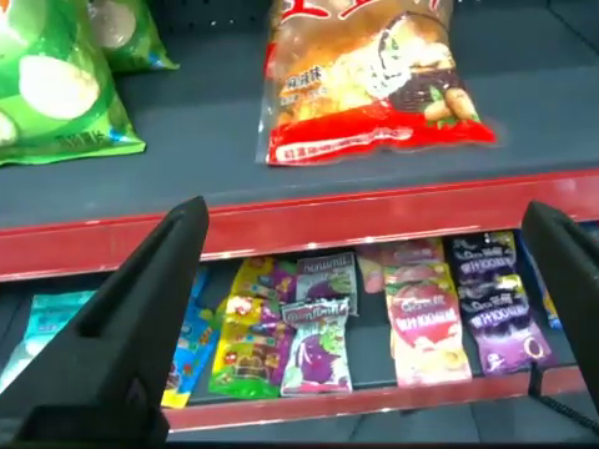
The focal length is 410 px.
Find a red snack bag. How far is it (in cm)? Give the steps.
Position in the image: (371, 75)
Endpoints: (265, 82), (461, 82)
Apparent size = 461 − 265 = 196 px
True size ≈ 14.7 cm
Distance = focal length × true size / apparent size = 410 × 14.7 / 196 = 30.8 cm
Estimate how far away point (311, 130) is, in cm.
30.2
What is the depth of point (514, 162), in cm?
30.1
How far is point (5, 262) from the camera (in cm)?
29.8
